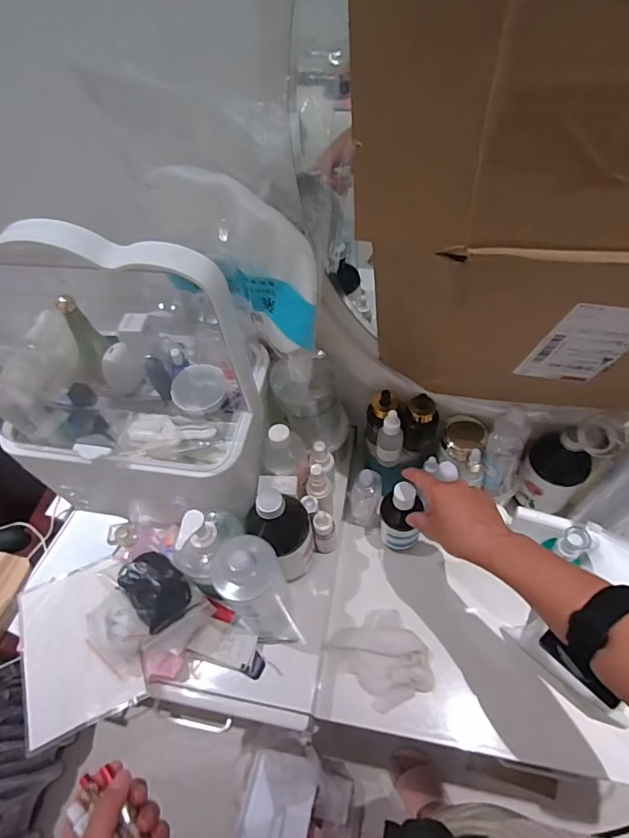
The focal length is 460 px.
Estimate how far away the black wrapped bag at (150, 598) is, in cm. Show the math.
Opposite edges: (136, 557), (178, 620)
Actual size ~ 8.6 cm
Size in pixels = sqrt((178 - 136)**2 + (620 - 557)**2) = 76 px
Distance = focal length * actual size / size in pixels = 460 * 8.6 / 76 = 52.1 cm
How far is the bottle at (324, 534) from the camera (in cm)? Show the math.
Opposite edges: (322, 510), (326, 554)
Actual size ~ 5.5 cm
Size in pixels = sqrt((326 - 322)**2 + (554 - 510)**2) = 44 px
Distance = focal length * actual size / size in pixels = 460 * 5.5 / 44 = 57.5 cm
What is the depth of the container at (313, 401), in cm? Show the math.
Opposite edges: (297, 351), (334, 452)
Actual size ~ 13.8 cm
Size in pixels = sqrt((334 - 297)**2 + (452 - 351)**2) = 108 px
Distance = focal length * actual size / size in pixels = 460 * 13.8 / 108 = 58.8 cm
